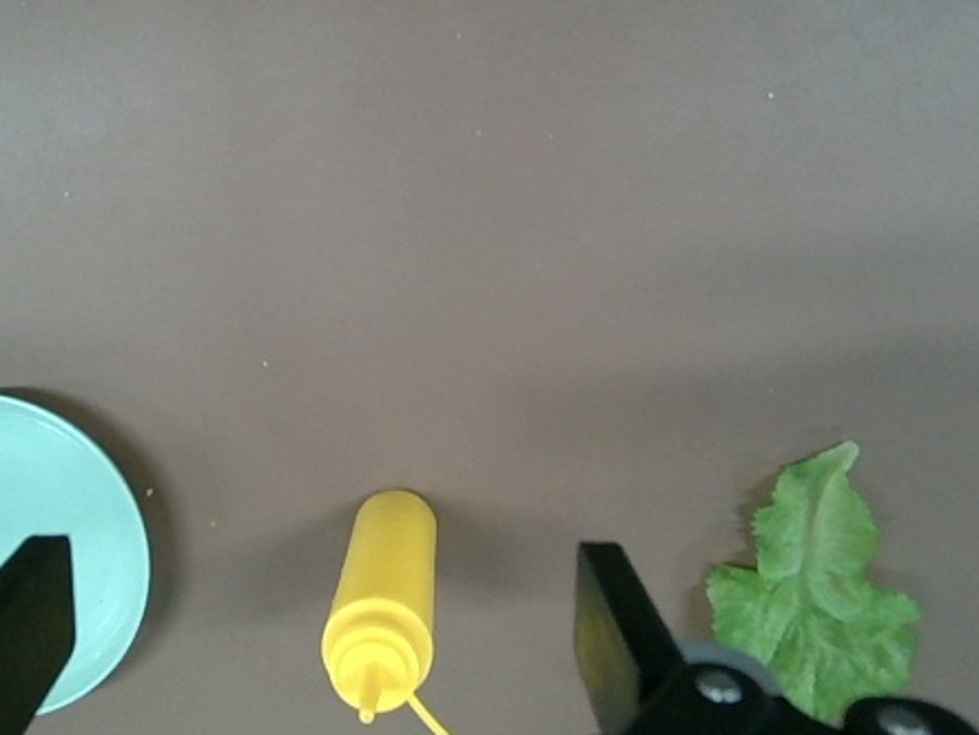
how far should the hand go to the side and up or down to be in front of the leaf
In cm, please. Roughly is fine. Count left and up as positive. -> [-26, -19]
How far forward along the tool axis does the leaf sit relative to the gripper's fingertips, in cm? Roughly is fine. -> 29
